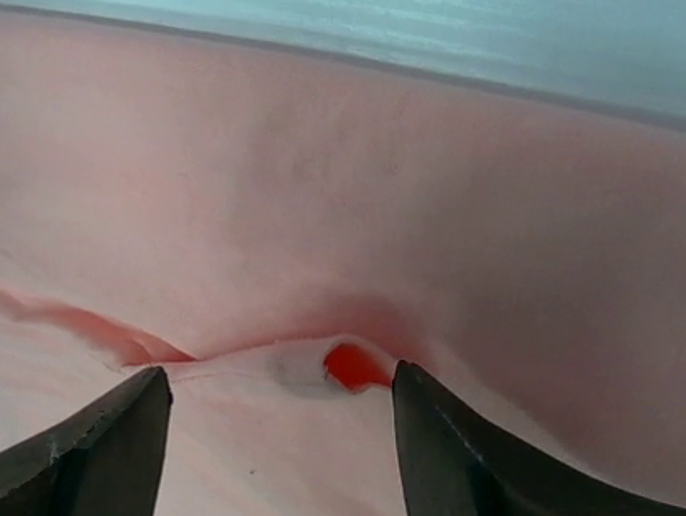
point (63, 124) depth estimate:
19cm
range to point (117, 105):
18cm
point (640, 469) minus point (647, 59) depth:
3cm
point (562, 94) depth from viewpoint:
13cm
viewer distance to point (99, 120):
18cm
